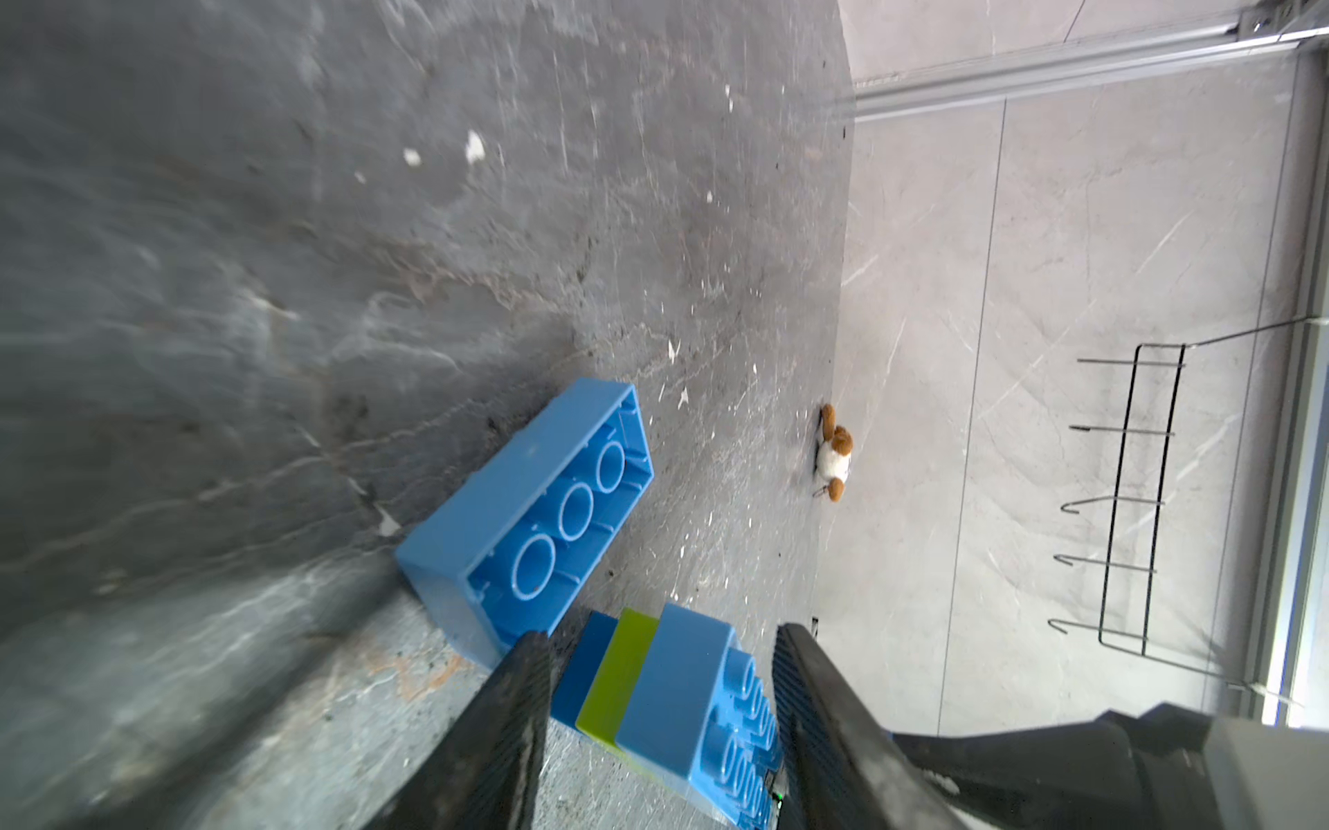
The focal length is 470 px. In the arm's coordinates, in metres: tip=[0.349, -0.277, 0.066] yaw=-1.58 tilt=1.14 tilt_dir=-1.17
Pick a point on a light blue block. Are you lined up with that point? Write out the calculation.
Light blue block: pixel (505, 551)
Where the gripper would land if it went straight down: (560, 625)
Gap right in the image ≈ -0.013 m
Gap up in the image ≈ 0.022 m
Image right, in the arm's axes = (cos(yaw), sin(yaw)) = (cos(-1.58), sin(-1.58)) = (-0.009, -1.000)
Image up, in the arm's axes = (-sin(yaw), cos(yaw)) = (1.000, -0.009)
Move = gap right × image right + gap up × image up = -0.013 × (-0.009, -1.000) + 0.022 × (1.000, -0.009) = (0.022, 0.013) m
Target = tip + move = (0.349, -0.277) + (0.022, 0.013) = (0.371, -0.264) m
Length of the move = √(0.022² + 0.013²) = 0.026 m
Lined up (within 0.02 m)? 0.026 ≥ 0.02, so no
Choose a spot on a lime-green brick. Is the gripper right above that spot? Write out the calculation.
Lime-green brick: pixel (625, 655)
Where the gripper would land if it went straight down: (560, 625)
Gap right in the image ≈ 0.028 m
Gap up in the image ≈ -0.023 m
Image right, in the arm's axes = (cos(yaw), sin(yaw)) = (cos(-1.58), sin(-1.58)) = (-0.009, -1.000)
Image up, in the arm's axes = (-sin(yaw), cos(yaw)) = (1.000, -0.009)
Move = gap right × image right + gap up × image up = 0.028 × (-0.009, -1.000) + (-0.023) × (1.000, -0.009) = (-0.023, -0.028) m
Target = tip + move = (0.349, -0.277) + (-0.023, -0.028) = (0.326, -0.305) m
Length of the move = √((-0.023)² + (-0.028)²) = 0.036 m
Lined up (within 0.02 m)? 0.036 ≥ 0.02, so no
